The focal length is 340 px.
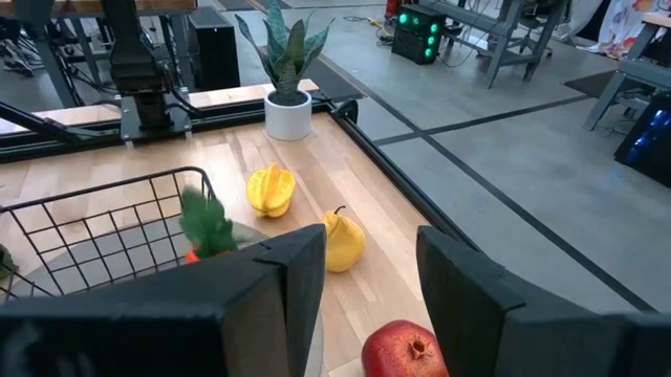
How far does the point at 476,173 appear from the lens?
87.55 inches

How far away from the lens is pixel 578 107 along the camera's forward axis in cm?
324.2

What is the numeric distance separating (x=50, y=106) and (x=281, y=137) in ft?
8.878

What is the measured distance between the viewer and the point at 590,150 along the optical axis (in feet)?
8.566

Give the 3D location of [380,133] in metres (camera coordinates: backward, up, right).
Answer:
(-2.528, 0.393, 0.336)

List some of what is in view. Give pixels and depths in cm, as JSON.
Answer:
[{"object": "starfruit", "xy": [271, 191], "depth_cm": 49.7}]

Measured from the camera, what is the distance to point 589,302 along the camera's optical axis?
58.88 inches

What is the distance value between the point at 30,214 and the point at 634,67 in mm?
3673

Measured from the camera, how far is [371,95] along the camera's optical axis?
305.6 cm

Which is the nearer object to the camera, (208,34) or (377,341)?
(377,341)

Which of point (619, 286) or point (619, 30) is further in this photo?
point (619, 30)

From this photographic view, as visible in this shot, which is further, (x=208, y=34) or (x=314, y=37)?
(x=208, y=34)

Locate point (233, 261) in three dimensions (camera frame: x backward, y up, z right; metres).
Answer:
(-0.067, -0.015, -0.021)

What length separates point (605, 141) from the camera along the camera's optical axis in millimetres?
2739

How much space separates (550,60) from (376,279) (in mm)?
5100

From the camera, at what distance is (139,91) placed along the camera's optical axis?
611 mm

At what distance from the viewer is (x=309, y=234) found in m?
0.097

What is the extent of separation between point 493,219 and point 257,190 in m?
1.720
